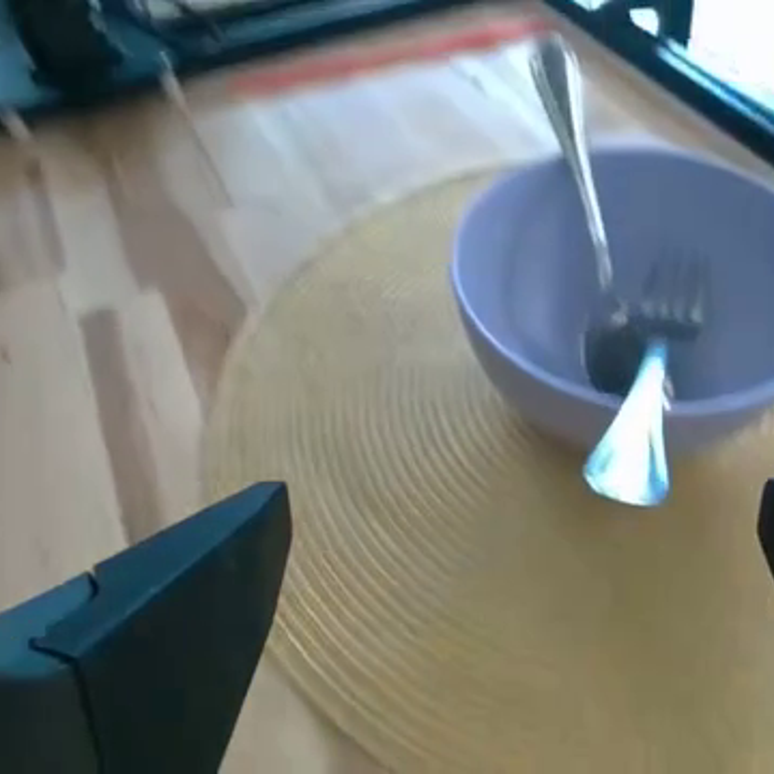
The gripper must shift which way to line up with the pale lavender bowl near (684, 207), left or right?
right

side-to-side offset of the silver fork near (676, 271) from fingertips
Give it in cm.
8.1 to the right

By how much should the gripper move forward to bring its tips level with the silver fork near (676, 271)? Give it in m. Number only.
0.212

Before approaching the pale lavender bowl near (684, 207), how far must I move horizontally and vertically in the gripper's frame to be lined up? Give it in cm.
8.5 to the right and 2.3 up

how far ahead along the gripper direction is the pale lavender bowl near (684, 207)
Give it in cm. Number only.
22.3

